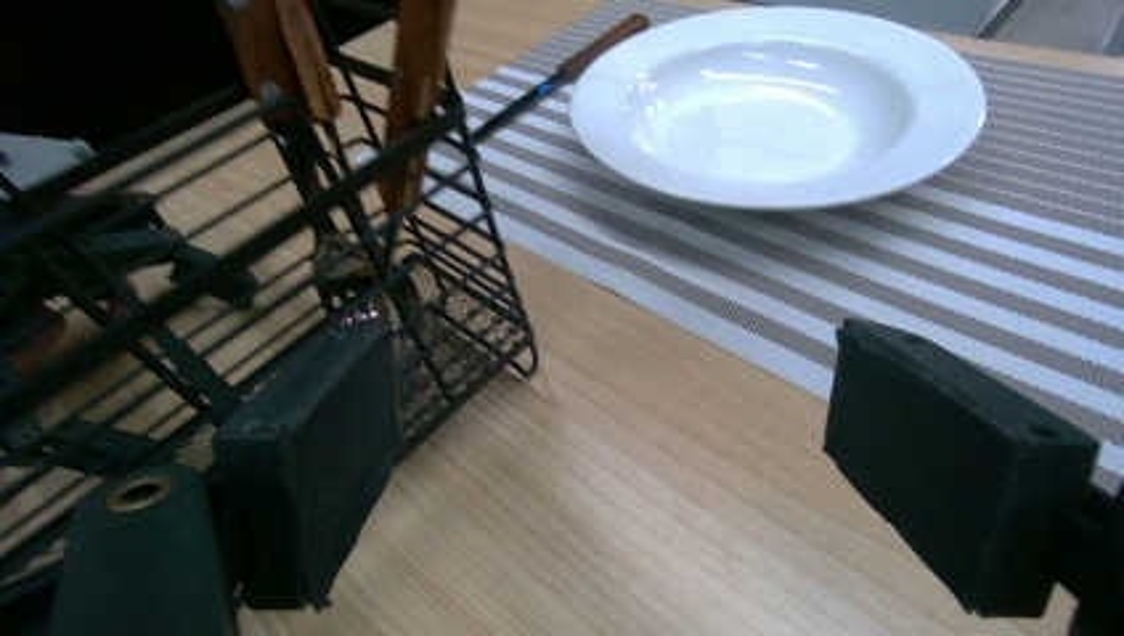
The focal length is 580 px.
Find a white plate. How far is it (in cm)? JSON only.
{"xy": [754, 109], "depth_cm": 35.2}
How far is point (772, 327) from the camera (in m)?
0.250
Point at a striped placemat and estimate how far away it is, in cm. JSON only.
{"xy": [976, 261], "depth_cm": 25.8}
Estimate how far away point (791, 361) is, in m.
0.237
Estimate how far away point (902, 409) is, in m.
0.080
